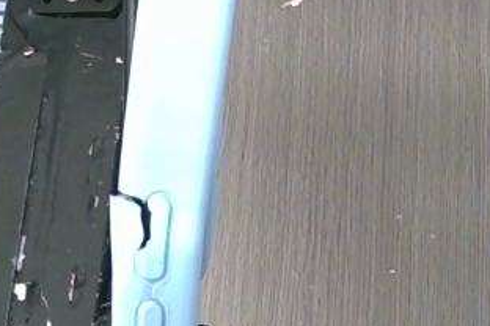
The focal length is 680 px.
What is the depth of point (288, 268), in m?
0.429
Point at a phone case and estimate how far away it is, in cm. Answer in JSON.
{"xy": [162, 206], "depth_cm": 8.6}
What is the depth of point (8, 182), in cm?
47.7
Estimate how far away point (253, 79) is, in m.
0.461
